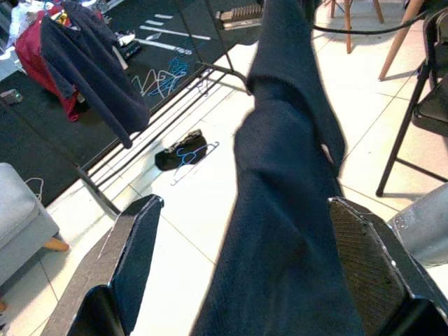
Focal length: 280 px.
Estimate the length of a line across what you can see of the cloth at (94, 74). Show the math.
True span ≈ 26.1 cm
Opposite edges: (61, 91), (120, 63)
Apparent span = sqrt((120 - 61)^2 + (91 - 63)^2) = 65 px
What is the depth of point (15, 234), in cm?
99.7
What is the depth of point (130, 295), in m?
0.076
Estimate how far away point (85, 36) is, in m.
1.039
